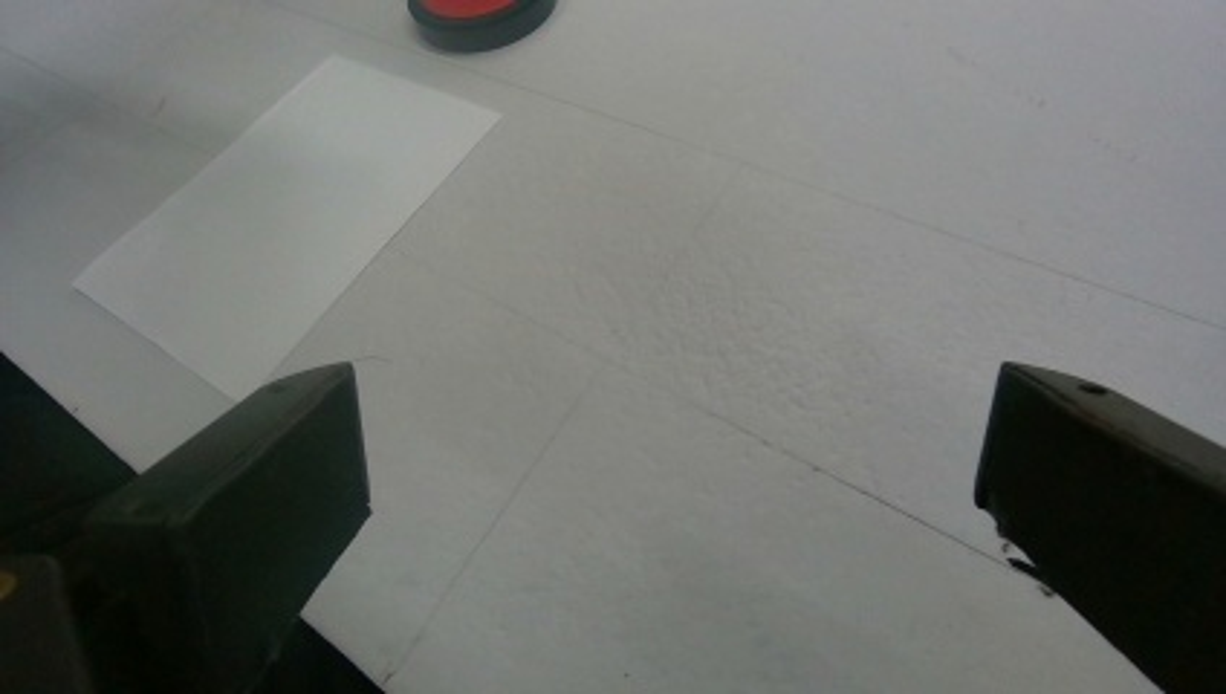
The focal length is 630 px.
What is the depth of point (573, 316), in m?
0.207
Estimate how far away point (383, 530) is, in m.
0.181
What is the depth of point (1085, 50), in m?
0.232
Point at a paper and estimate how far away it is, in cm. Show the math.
Position in the image: (232, 267)
Edge pixels: (159, 342), (395, 79)
Apparent span = √((395 - 159)² + (342 - 79)²) = 353 px
Physical span ≈ 14.4 cm
Distance from the camera = focal length · physical span / apparent span = 630 · 14.4 / 353 = 25.7 cm
